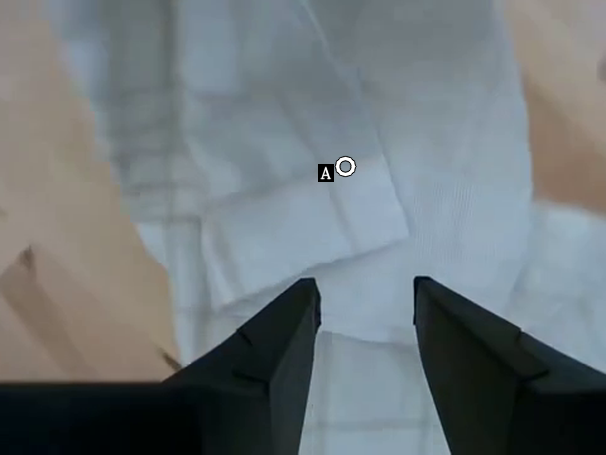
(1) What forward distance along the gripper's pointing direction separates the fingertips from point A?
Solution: 5.8 in.
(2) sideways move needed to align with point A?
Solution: Left 0.1 in.
